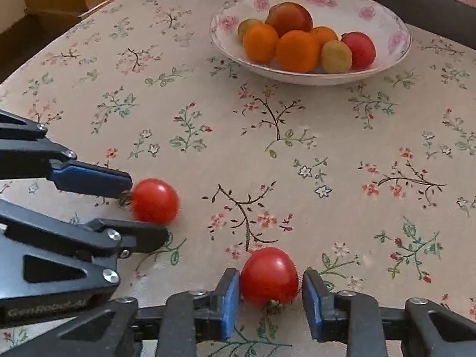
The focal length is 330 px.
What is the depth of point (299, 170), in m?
0.21
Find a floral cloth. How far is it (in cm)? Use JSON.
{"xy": [416, 179], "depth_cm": 20.7}
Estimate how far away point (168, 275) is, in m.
0.18
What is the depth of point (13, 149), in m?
0.12
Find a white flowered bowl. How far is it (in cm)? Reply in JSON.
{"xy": [342, 11], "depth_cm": 30.7}
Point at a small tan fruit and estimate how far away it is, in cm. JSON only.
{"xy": [335, 53], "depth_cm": 23.6}
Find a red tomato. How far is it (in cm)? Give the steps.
Position in the image: (268, 275)
Edges: (263, 248), (271, 301)
Span in the image = √((271 − 263)² + (301 − 248)²) = 54 px
Real span ≈ 2.3 cm
Depth = focal length × real span ÷ span in the image = 330 × 2.3 ÷ 54 = 14.1 cm
